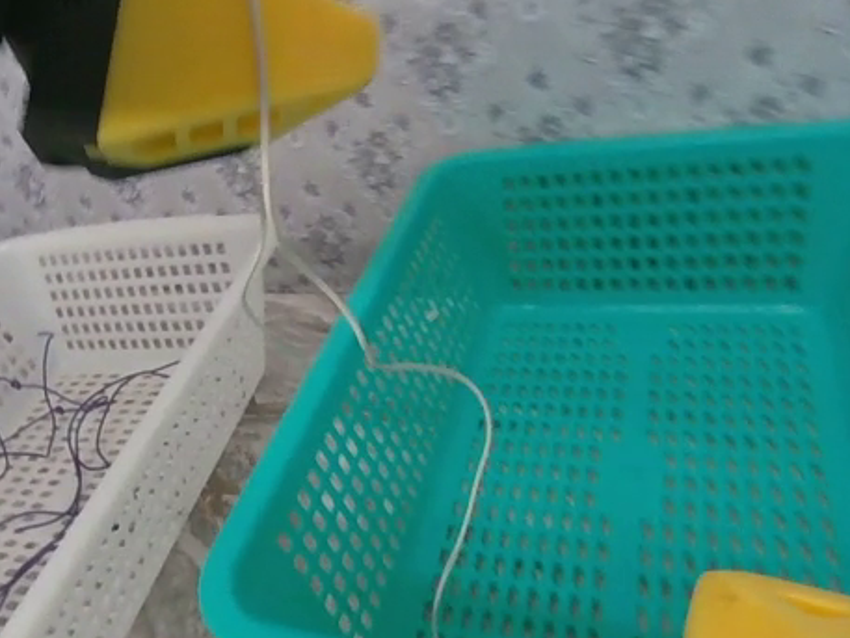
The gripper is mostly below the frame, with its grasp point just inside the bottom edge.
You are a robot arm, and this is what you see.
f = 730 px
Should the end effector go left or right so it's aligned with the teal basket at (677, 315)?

Right

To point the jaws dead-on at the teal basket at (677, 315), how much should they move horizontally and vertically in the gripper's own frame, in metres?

Right: 0.218 metres, down: 0.104 metres

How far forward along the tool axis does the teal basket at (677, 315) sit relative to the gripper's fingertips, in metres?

0.337 metres

